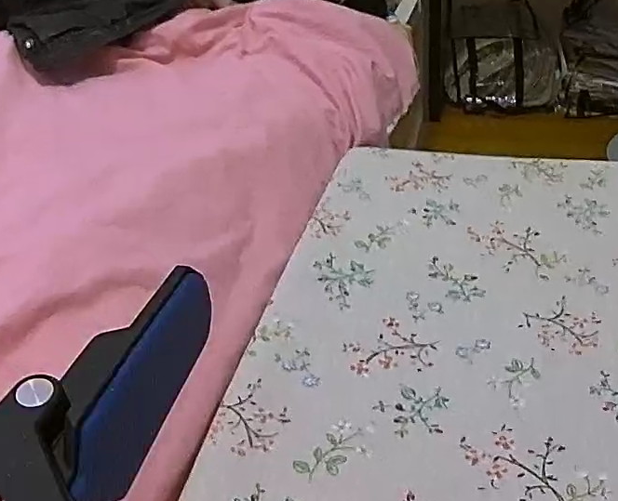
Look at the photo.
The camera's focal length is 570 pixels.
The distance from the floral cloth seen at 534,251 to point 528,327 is 3 inches.
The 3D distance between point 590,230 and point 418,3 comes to 34 inches.
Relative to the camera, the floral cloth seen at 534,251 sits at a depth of 16 inches.
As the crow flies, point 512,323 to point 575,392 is 3 inches.
